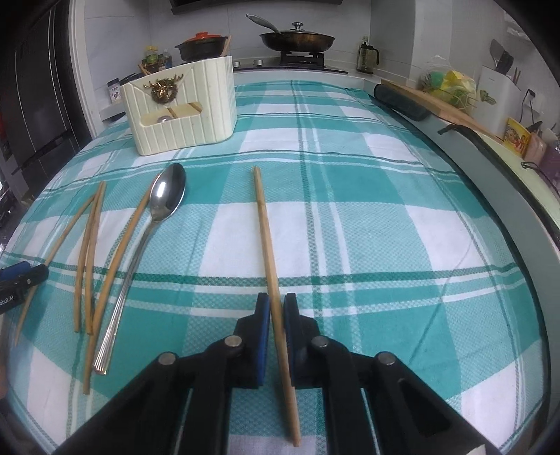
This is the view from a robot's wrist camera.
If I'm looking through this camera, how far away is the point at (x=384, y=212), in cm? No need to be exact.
18 centimeters or so.

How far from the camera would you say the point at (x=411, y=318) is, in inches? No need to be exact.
Depth: 5 inches.

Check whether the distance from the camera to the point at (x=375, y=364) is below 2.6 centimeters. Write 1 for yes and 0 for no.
0

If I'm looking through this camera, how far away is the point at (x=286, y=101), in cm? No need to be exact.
Approximately 42 centimeters.

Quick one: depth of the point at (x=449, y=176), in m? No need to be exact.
Looks like 0.23 meters.

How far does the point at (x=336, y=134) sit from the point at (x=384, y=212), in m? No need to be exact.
The distance is about 0.18 meters.

